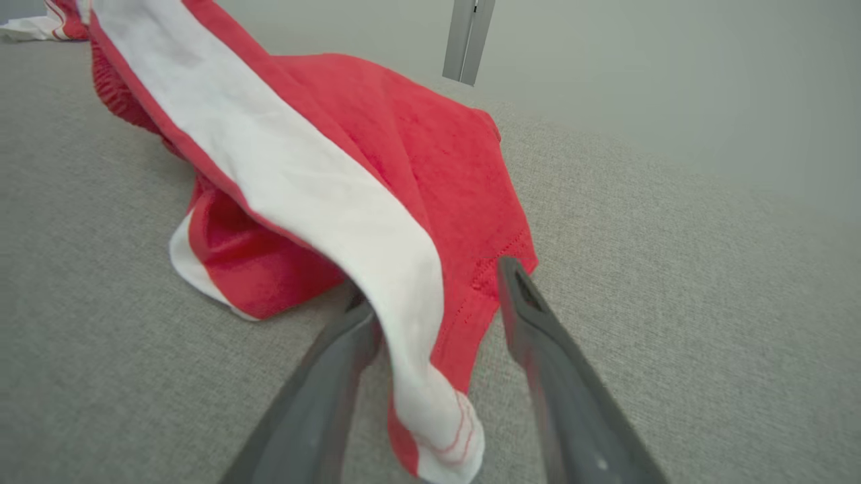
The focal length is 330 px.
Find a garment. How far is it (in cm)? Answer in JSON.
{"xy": [354, 187], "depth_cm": 11.5}
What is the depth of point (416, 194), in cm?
13.7
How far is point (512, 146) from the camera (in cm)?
27.4
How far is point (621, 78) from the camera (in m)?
0.582
